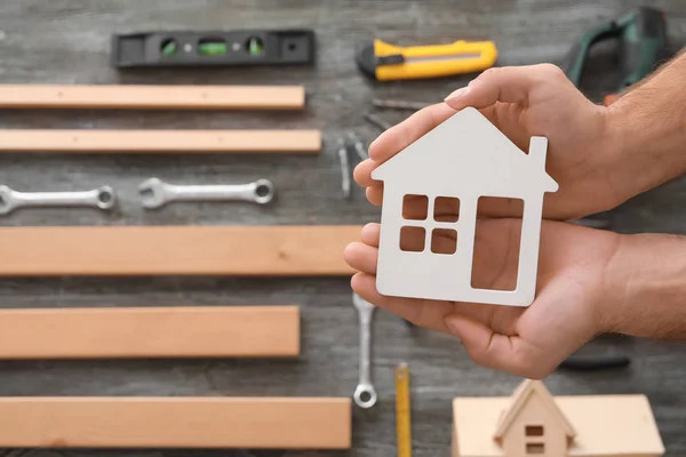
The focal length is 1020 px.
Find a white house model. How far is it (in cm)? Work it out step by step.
Location: (463, 183)
Endpoints: (413, 297), (497, 130)
Size in the image = √((497 - 413)² + (297 - 130)²) = 187 px
Physical size ≈ 15.2 cm
Depth = focal length · physical size / size in the image = 1020 · 15.2 / 187 = 82.9 cm
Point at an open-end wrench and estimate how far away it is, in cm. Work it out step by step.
Location: (204, 192)
Endpoints: (141, 193), (273, 191)
Size in the image = √((273 - 141)² + (193 - 191)²) = 132 px
Physical size ≈ 14.2 cm
Depth = focal length · physical size / size in the image = 1020 · 14.2 / 132 = 109.7 cm
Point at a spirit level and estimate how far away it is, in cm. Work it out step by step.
Location: (214, 48)
Endpoints: (113, 50), (312, 46)
Size in the image = √((312 - 113)² + (50 - 46)²) = 199 px
Physical size ≈ 21.9 cm
Depth = focal length · physical size / size in the image = 1020 · 21.9 / 199 = 112.3 cm
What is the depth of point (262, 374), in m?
1.07
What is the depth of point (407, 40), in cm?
113.6
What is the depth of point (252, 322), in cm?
105.5
